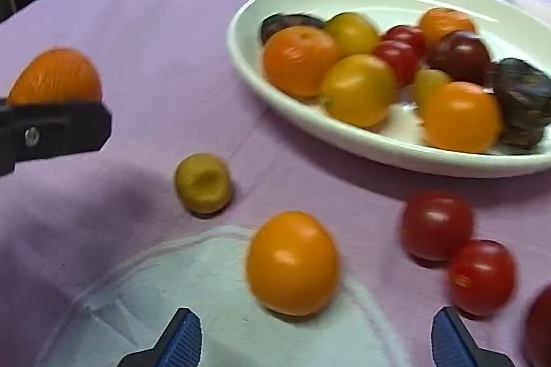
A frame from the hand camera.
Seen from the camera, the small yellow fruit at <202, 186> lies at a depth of 6.9 inches.
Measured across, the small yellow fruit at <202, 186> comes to 1.0 inches.
